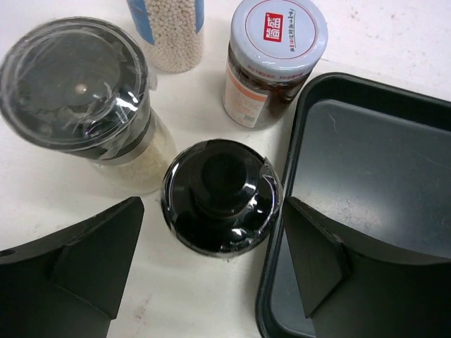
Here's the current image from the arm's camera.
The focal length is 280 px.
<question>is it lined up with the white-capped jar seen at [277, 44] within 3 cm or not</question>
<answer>no</answer>
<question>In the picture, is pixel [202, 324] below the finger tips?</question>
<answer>yes</answer>
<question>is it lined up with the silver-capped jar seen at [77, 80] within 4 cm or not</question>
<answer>no</answer>
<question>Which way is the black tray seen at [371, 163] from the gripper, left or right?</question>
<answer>right</answer>
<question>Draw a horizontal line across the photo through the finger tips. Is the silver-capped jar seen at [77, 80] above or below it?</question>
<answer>above</answer>
